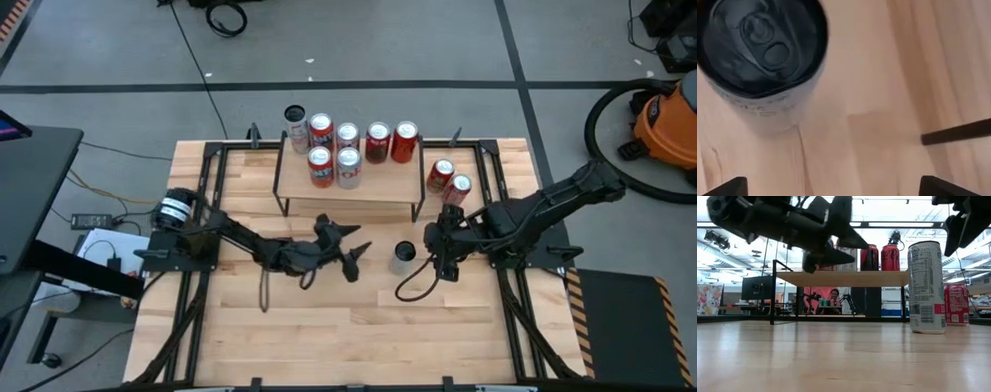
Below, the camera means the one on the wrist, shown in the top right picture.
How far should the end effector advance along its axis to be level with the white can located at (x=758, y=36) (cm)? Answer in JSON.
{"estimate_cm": 2.0}
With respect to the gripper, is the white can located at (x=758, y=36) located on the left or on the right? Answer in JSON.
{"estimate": "left"}
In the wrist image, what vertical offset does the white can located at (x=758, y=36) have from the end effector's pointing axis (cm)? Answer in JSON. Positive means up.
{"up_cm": 5.4}
